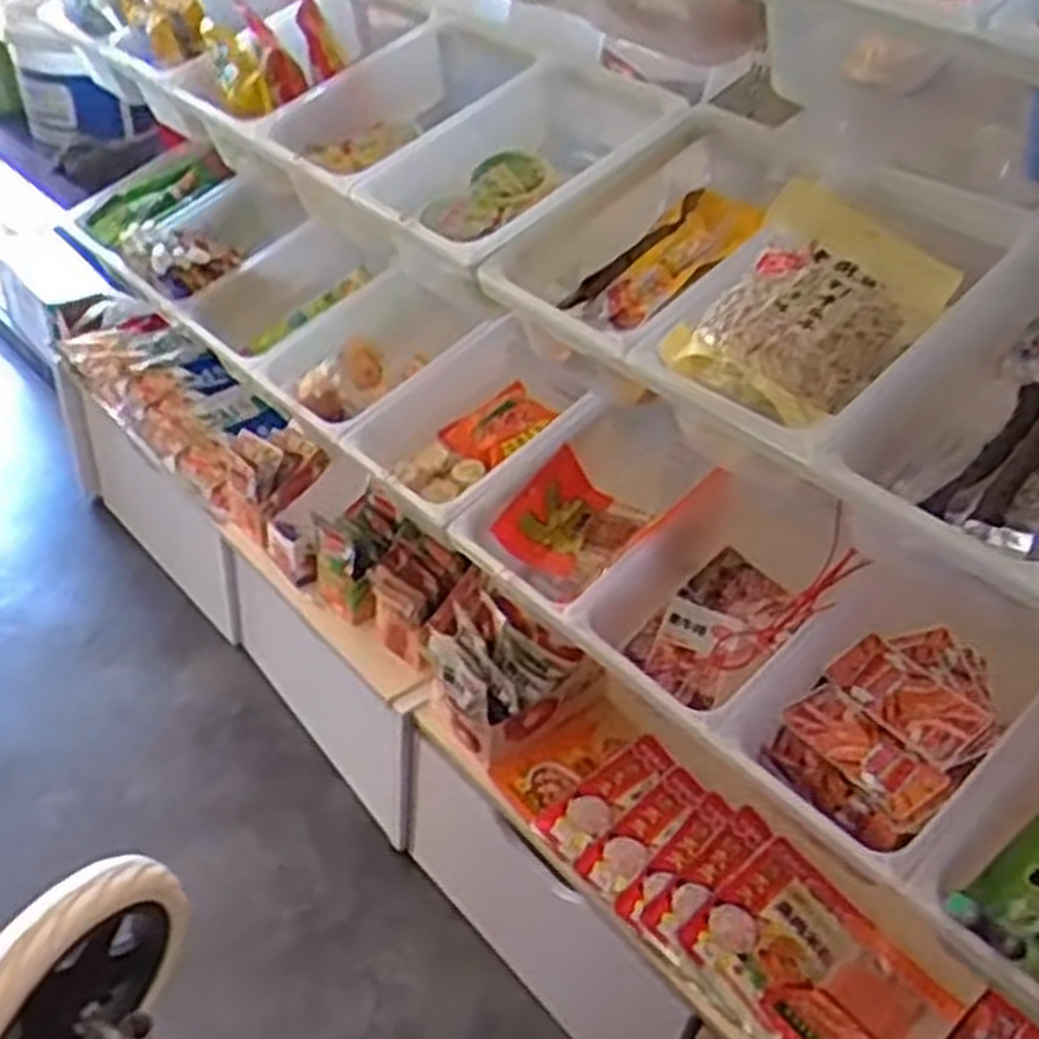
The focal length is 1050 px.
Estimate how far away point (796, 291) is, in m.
0.870
